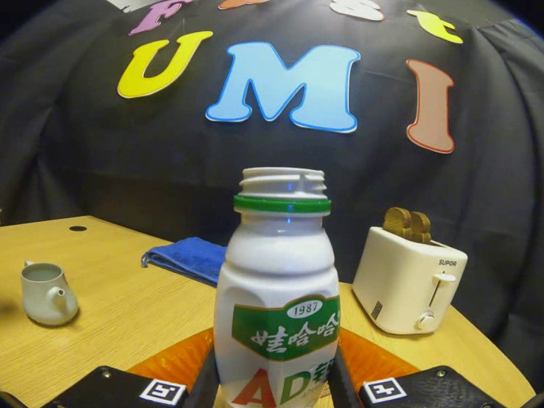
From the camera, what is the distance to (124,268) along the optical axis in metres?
0.38

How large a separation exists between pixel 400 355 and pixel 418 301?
0.303ft

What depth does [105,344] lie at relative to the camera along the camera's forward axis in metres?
0.17

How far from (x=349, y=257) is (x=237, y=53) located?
2.084 ft

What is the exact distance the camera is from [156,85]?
1.719 feet

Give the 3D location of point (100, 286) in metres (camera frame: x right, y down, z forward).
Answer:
(-0.281, 0.144, 0.289)

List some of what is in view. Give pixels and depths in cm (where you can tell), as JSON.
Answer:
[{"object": "bottle", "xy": [278, 301], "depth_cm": 7.1}, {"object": "teapot", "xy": [47, 292]}, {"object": "bench", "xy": [122, 316], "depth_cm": 23.4}, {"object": "white toaster", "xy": [408, 279], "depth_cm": 26.6}]

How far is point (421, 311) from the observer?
0.839 feet

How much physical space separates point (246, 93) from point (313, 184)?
502mm

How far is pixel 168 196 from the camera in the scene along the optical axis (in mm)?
552

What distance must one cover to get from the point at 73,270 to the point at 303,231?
1.490ft

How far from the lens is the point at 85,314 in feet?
0.68

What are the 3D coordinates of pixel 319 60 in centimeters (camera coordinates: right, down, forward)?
(11.1, -39.5, 46.5)

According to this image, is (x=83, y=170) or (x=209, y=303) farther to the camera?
(x=83, y=170)

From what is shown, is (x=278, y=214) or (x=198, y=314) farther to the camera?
(x=198, y=314)

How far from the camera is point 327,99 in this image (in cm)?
46.7

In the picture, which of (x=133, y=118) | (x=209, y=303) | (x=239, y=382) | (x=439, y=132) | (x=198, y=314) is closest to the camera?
(x=239, y=382)

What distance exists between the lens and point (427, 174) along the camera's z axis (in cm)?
45.6
